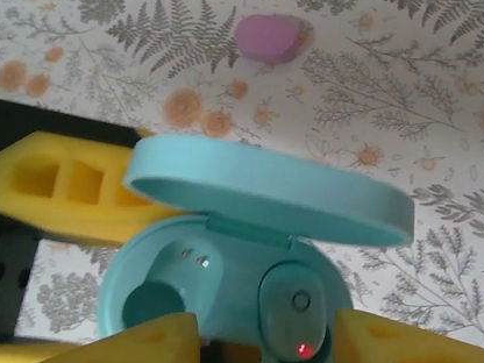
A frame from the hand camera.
### Relative to the gripper, how far over to the left or right is the charging case @ (127, 286)?
[1] left 30 mm [2] right 30 mm
1

### Fingertips to the cyan earbud @ (294, 313), what's the distance in mm?
11 mm

### Homework: in the wrist camera image, how far above or below the gripper axis is the charging case @ (127, 286) in mm?
up 6 mm

